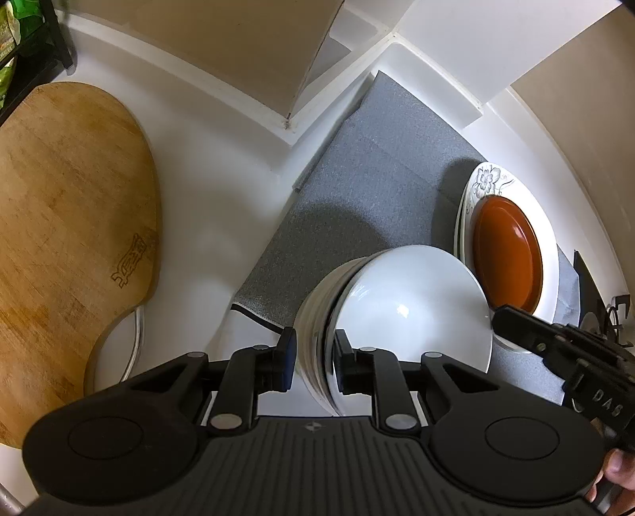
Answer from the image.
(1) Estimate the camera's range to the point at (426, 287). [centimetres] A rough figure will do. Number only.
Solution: 19
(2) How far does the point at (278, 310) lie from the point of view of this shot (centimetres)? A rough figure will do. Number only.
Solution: 23
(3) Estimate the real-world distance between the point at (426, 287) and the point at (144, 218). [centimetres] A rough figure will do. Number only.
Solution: 21
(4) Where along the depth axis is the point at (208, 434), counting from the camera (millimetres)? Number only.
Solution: 54
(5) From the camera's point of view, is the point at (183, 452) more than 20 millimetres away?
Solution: Yep.
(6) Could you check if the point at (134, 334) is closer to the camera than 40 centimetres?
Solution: Yep.
